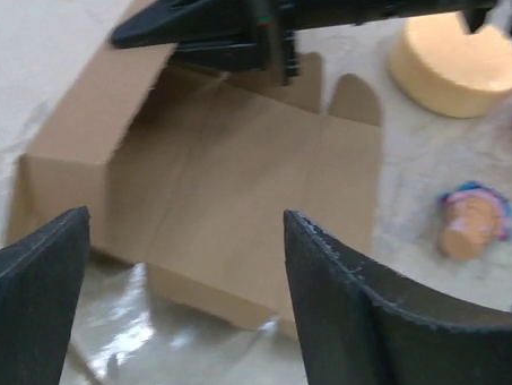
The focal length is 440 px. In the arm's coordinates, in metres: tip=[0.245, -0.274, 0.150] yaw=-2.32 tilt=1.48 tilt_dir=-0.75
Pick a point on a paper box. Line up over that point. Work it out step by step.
Paper box: at (185, 161)
Spot straight below the gripper: (169, 329)
Offset right in the image: about 0.006 m
Offset up in the image: about 0.119 m
Image right, in the arm's axes = (cos(yaw), sin(yaw)) = (cos(-2.32), sin(-2.32)) = (-0.681, -0.732)
Image up, in the arm's axes = (-sin(yaw), cos(yaw)) = (0.732, -0.681)
Move = offset right * image right + offset up * image up = 0.006 * (-0.681, -0.732) + 0.119 * (0.732, -0.681) = (0.083, -0.085) m
Goal = tip + move = (0.245, -0.274) + (0.083, -0.085) = (0.328, -0.359) m
Distance to move = sqrt(0.083^2 + (-0.085)^2) = 0.119 m
Lined up already (within 0.02 m)? 0.119 >= 0.02, so no
